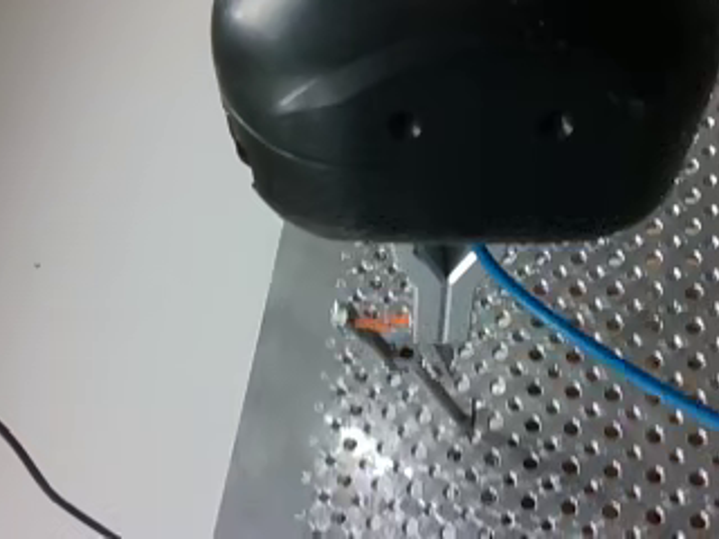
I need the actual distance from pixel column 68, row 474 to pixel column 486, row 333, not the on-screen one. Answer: 893 mm.
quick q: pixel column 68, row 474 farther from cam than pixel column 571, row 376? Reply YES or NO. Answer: YES.
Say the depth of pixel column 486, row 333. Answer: 393 mm.
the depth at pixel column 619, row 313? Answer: 372 mm.
